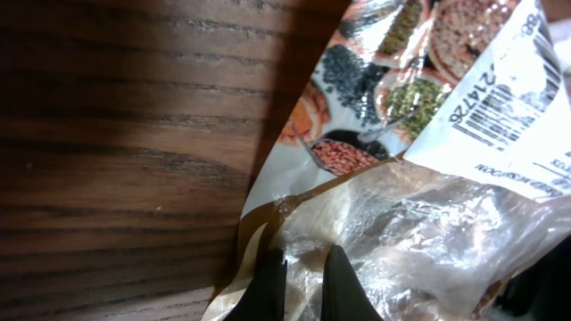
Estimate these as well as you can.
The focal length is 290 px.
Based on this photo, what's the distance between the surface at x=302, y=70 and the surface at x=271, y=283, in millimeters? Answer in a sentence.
Going straight from the surface at x=302, y=70 to the surface at x=271, y=283 covers 54 millimeters.
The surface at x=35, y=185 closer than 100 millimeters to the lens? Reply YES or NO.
YES
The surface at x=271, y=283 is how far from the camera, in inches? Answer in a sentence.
The estimated depth of the surface at x=271, y=283 from the camera is 2.9 inches.
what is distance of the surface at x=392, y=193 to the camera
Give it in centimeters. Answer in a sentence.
The surface at x=392, y=193 appears at a camera distance of 10.1 centimeters.
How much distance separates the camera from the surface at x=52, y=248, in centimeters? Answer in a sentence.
Seen from the camera, the surface at x=52, y=248 lies at a depth of 6.1 centimeters.
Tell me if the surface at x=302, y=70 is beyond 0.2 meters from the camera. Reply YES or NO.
NO
